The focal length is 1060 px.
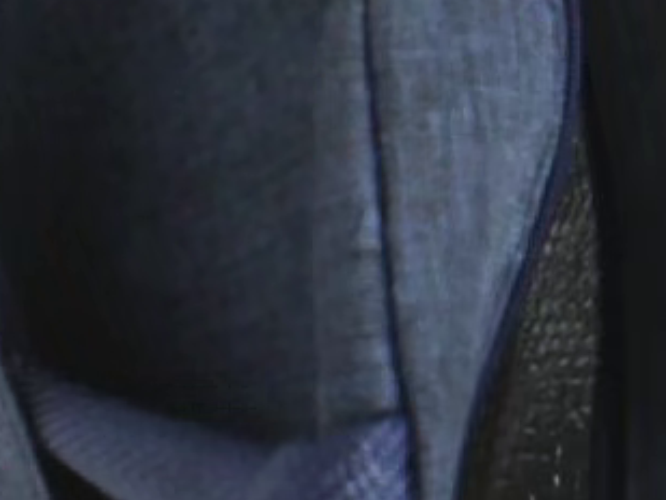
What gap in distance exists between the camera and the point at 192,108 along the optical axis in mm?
145

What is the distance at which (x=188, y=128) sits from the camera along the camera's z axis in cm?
14.6

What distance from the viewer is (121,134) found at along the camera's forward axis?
16.1 cm

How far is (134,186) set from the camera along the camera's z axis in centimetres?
15.8

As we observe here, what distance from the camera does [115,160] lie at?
0.163 meters

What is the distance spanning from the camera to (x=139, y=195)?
0.516 ft

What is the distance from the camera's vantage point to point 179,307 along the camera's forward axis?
14.9 centimetres
